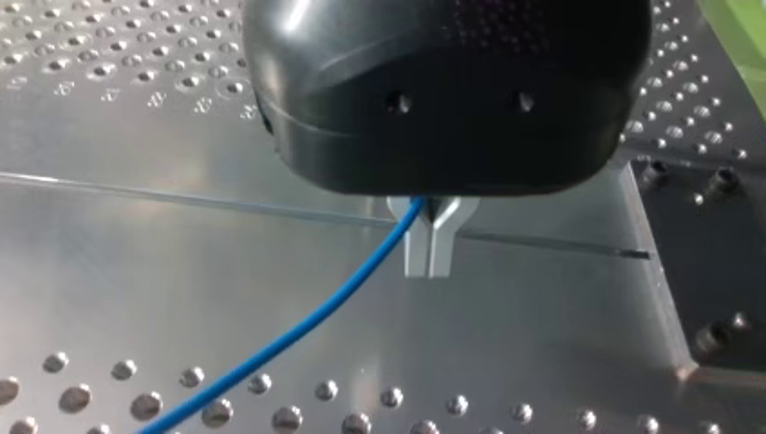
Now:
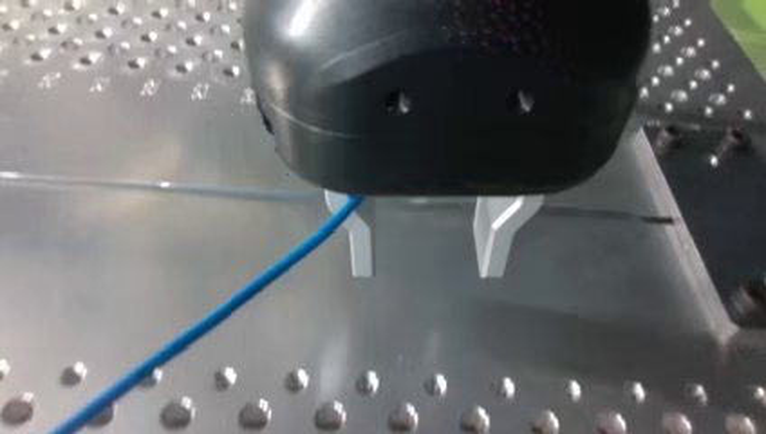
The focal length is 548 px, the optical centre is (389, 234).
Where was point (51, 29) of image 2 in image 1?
[71, 40]
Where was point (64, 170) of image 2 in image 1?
[67, 174]
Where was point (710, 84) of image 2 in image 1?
[708, 121]
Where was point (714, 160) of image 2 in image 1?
[699, 198]
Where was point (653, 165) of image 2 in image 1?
[636, 199]
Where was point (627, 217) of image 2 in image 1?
[604, 250]
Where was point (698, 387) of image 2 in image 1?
[651, 421]
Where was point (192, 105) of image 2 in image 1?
[199, 119]
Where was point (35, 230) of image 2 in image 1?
[34, 229]
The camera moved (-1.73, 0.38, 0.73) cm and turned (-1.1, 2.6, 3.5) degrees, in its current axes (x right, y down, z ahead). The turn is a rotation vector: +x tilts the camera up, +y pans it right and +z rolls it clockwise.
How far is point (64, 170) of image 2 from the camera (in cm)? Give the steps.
In image 1: (67, 174)
Lens distortion: small
Without the rotation = (67, 174) rotated by (1.1, -2.6, -3.5) degrees = (28, 183)
Shift in x = 28 - 64 = -36 px
Pixels from centre = 28 - 389 = -361 px
Depth = (focal length * move right - pixels from centre * move ahead) / shift = (548 * (-1.73) - (-361) * 0.73) / (-36) = (-948.04 - (-263.53)) / (-36) = -684.51 / (-36) = 19.0 cm
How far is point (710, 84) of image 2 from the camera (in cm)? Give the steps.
In image 1: (708, 121)
Lens distortion: small
Without the rotation = (708, 121) rotated by (1.1, -2.6, -3.5) degrees = (669, 95)
Shift in x = 669 - 710 = -41 px
Pixels from centre = 669 - 389 = 280 px
Depth = (focal length * move right - pixels from centre * move ahead) / shift = (548 * (-1.73) - 280 * 0.73) / (-41) = (-948.04 - 204.4) / (-41) = -1152.44 / (-41) = 28.1 cm
